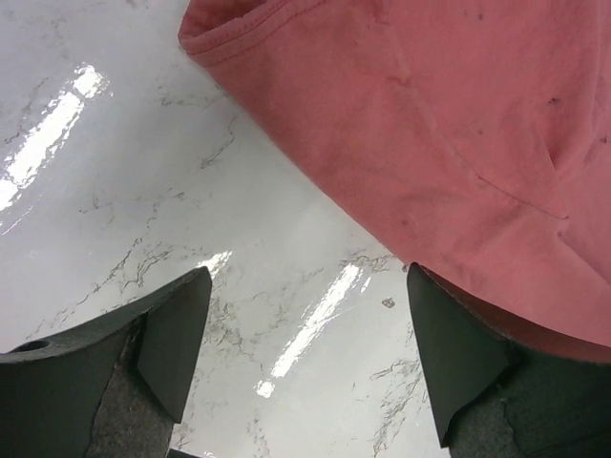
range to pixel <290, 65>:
17.0 centimetres
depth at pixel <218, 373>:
20.7 centimetres
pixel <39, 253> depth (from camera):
15.7 centimetres
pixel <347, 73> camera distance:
18.2 centimetres
